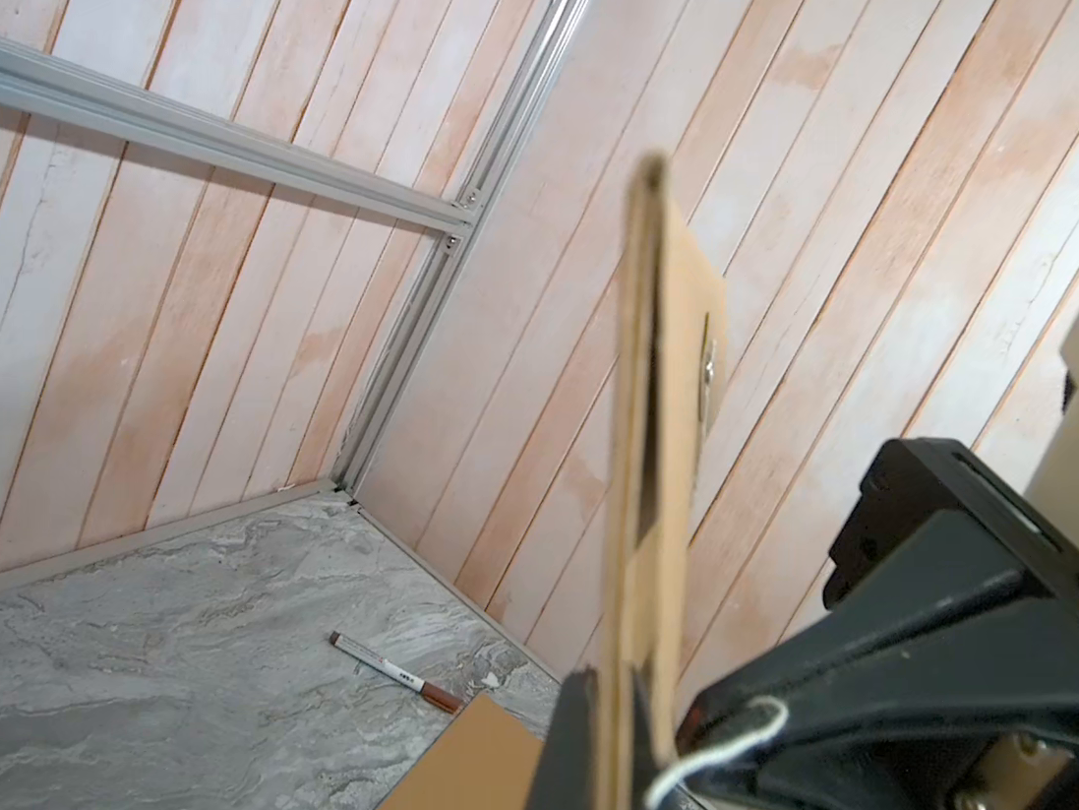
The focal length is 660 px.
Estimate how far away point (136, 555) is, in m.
0.605
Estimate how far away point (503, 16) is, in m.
0.775
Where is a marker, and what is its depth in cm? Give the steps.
Pixel: (344, 643)
Endpoints: (329, 636), (459, 708)
Size in pixels = √((459 − 329)² + (708 − 636)²) = 149 px
Physical size ≈ 14.0 cm
Distance = focal length × physical size ÷ size in pixels = 660 × 14.0 ÷ 149 = 62.0 cm
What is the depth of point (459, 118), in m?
0.796
